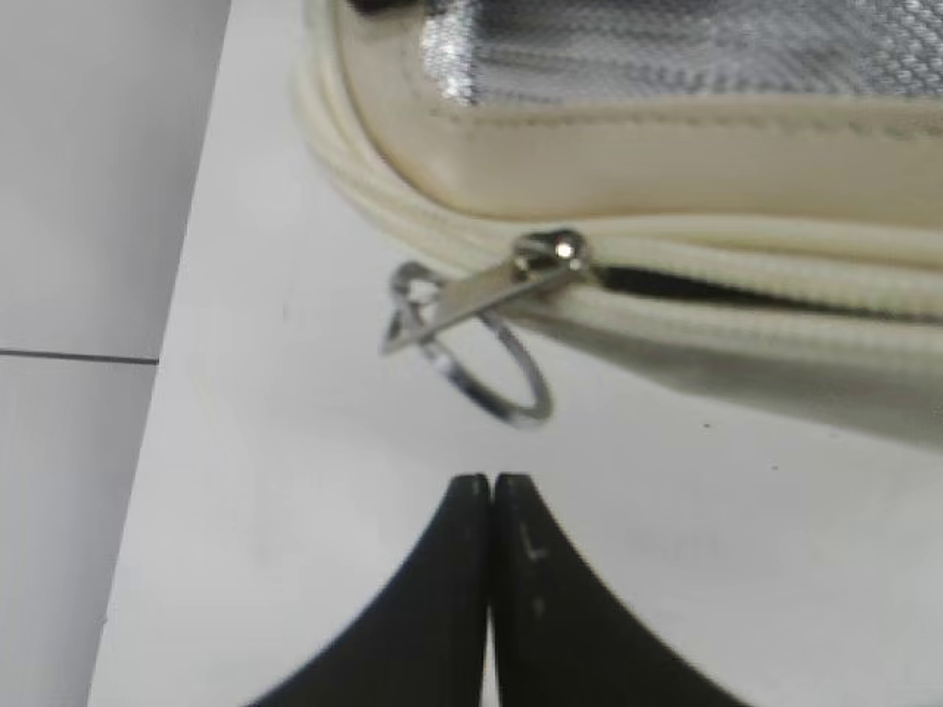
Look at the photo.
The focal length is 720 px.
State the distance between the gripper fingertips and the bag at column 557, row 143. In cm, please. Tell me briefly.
The bag at column 557, row 143 lies roughly 6.6 centimetres from the fingertips.
